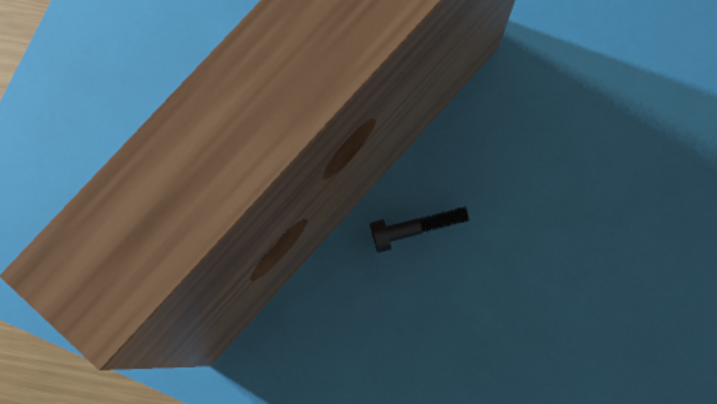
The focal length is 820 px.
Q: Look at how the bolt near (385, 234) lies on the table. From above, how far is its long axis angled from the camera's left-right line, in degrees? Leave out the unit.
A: 14
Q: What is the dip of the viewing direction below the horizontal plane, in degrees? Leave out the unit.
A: 79
